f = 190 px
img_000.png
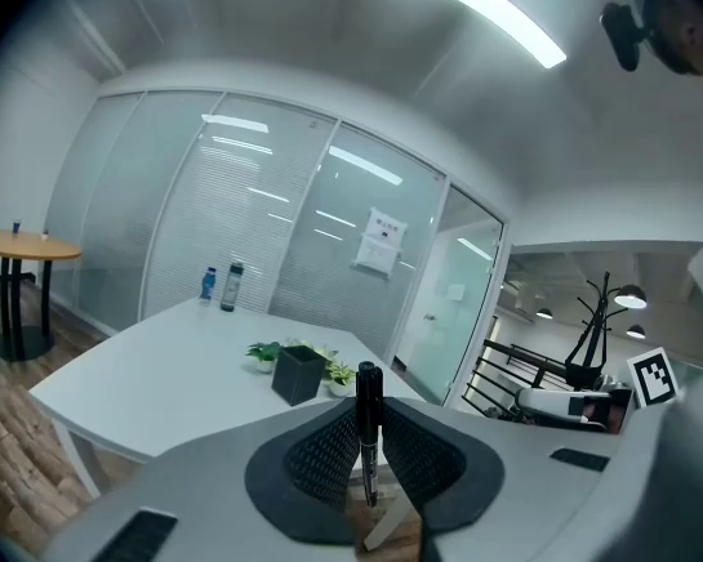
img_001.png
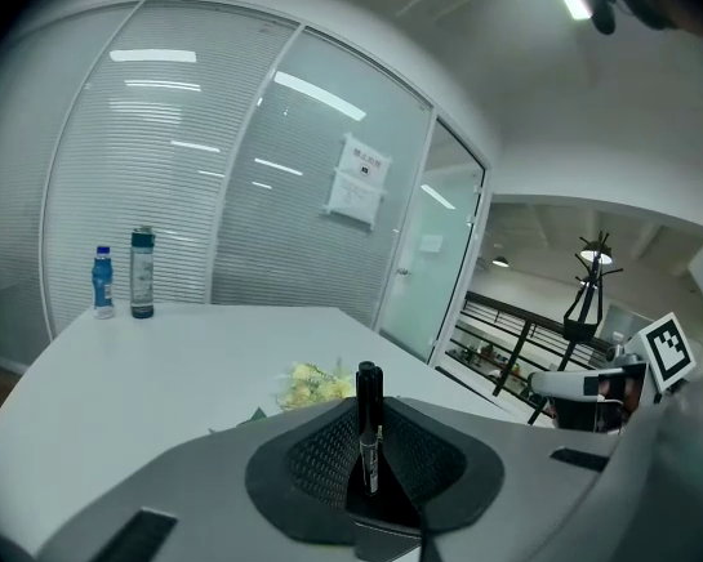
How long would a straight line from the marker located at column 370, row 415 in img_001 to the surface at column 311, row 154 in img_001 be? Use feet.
3.9 ft
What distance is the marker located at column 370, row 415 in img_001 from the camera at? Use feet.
0.3 ft
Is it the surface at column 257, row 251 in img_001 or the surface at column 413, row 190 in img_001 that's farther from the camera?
the surface at column 413, row 190 in img_001
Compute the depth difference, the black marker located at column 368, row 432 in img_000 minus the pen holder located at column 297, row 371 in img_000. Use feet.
-1.1 ft
